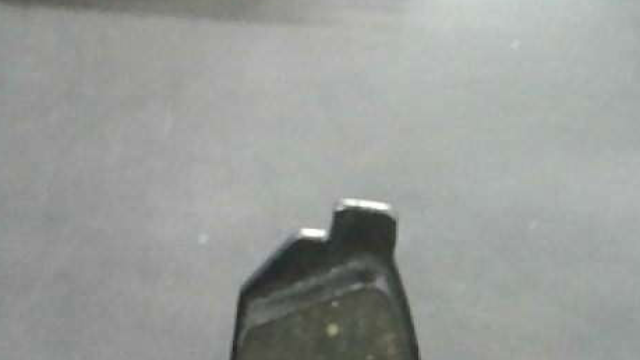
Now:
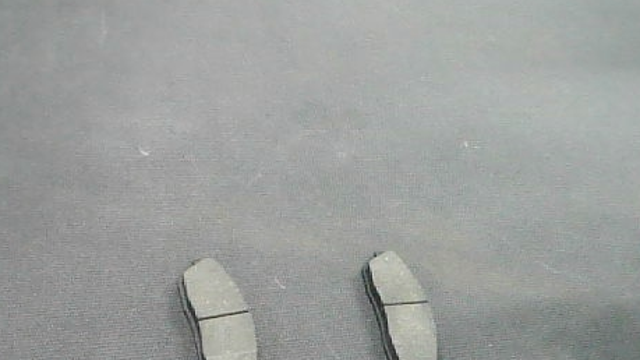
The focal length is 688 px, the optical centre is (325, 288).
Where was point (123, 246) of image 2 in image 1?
[178, 333]
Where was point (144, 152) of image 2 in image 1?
[202, 239]
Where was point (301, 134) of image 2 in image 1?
hidden
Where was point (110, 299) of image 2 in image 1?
out of view
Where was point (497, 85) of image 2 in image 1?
[562, 166]
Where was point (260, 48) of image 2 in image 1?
[319, 134]
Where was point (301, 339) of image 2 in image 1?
out of view
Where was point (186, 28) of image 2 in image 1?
[247, 118]
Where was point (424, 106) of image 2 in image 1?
[487, 188]
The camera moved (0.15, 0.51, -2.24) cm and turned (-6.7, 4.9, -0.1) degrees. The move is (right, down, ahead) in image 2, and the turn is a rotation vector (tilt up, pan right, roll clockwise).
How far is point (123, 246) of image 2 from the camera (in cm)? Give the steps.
Match in image 1: (178, 333)
Lens distortion: small
Without the rotation = (178, 333) rotated by (6.7, -4.9, 0.1) degrees = (115, 252)
Shift in x = 115 − 123 = -8 px, too small to triangulate
Depth by eye ≈ 45.7 cm
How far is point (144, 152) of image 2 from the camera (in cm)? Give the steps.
Match in image 1: (202, 239)
Lens distortion: small
Without the rotation = (202, 239) rotated by (6.7, -4.9, 0.1) degrees = (138, 155)
Shift in x = 138 − 144 = -6 px, too small to triangulate
Depth by eye ≈ 52.5 cm
